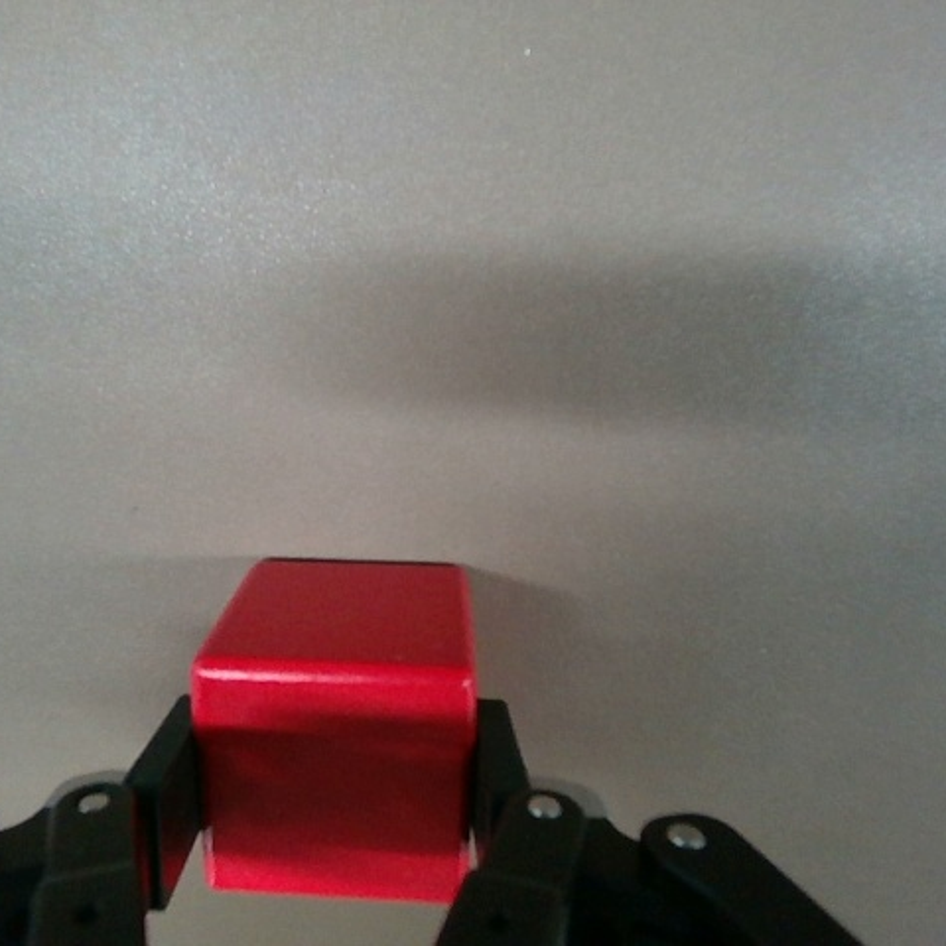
(1) Depth to the red block at [332, 694], please.
a: 39.2 cm
b: 66.7 cm
c: 23.1 cm
d: 13.6 cm
Solution: d: 13.6 cm
(2) Do you know how wide the red block at [332, 694] is?
a: 8.1 cm
b: 5.1 cm
c: 13.1 cm
Solution: b: 5.1 cm
